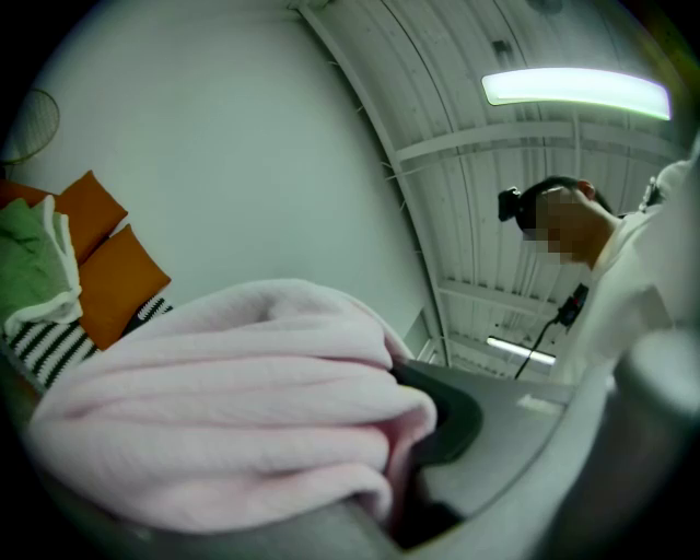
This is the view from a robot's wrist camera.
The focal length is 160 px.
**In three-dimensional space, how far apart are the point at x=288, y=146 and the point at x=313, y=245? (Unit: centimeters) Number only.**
83.5

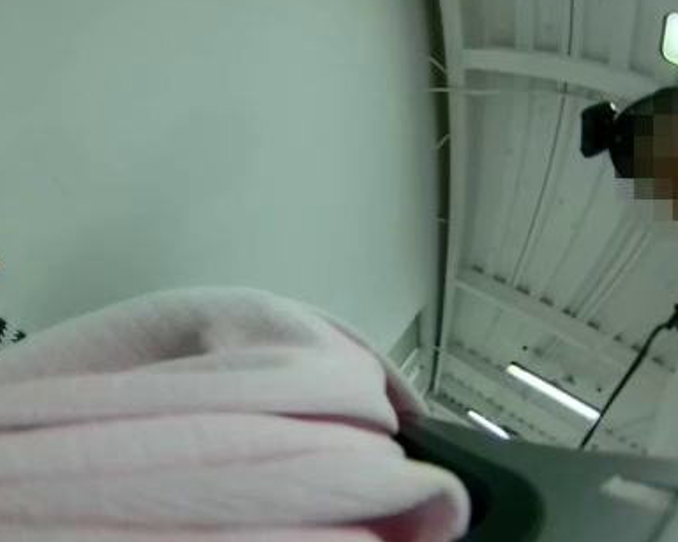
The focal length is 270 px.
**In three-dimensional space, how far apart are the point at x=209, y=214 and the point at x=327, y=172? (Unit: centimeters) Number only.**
58.3

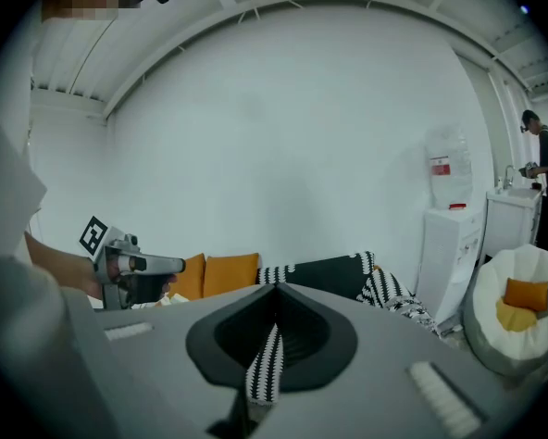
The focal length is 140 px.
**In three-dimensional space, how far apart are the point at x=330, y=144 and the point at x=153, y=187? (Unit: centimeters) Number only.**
158.2

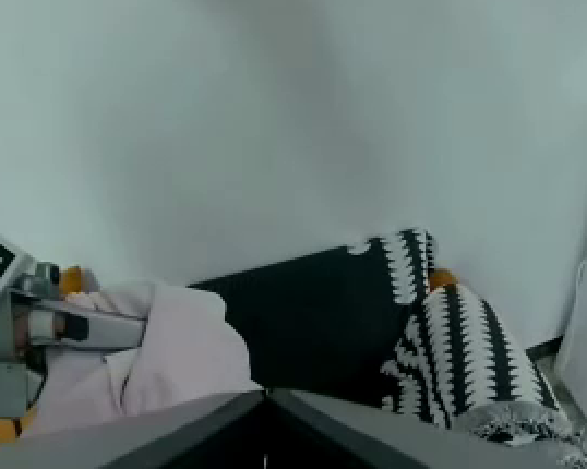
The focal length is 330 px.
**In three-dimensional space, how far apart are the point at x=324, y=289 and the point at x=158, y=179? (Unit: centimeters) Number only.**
41.3

